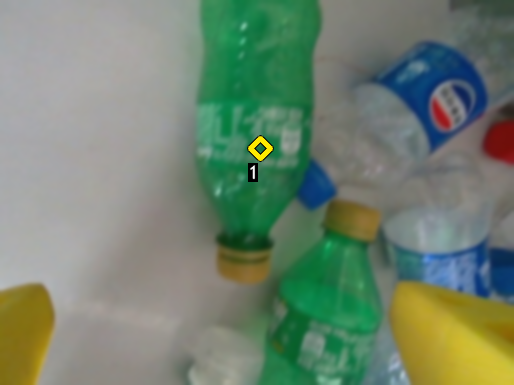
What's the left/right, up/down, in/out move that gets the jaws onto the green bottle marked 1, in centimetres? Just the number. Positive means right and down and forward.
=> [+2, -1, +9]
